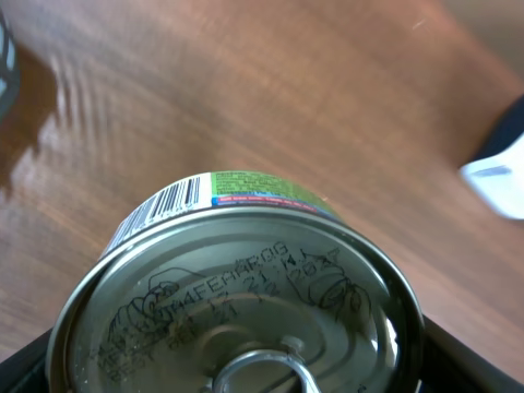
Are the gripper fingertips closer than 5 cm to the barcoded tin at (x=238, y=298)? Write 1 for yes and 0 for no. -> 1
